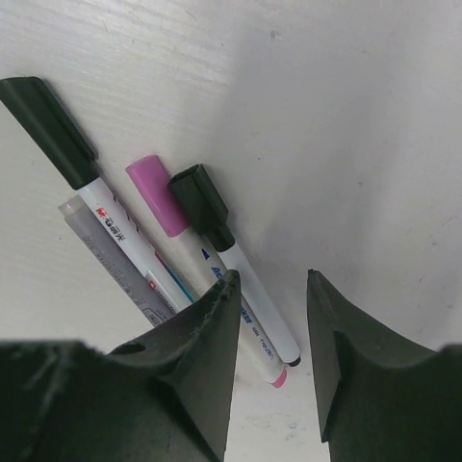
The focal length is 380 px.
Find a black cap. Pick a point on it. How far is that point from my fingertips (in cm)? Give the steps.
Where the fingertips would meet: pixel (274, 278), depth ≈ 14.9 cm
Black cap: pixel (27, 96), depth ≈ 12.5 cm
Forward = object depth - fingertip depth = 12.5 - 14.9 = -2.4 cm
Right of the fingertips ≈ -8.3 cm
Down from the fingertips ≈ -6.4 cm
Total distance = √(forward² + right² + down²) = √((-2.4)² + (-8.3)² + (-6.4)²) = 10.8 cm
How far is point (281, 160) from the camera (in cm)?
14.4
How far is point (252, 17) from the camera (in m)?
0.124
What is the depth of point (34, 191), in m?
0.148
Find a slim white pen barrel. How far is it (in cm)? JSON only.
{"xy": [97, 196], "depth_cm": 14.0}
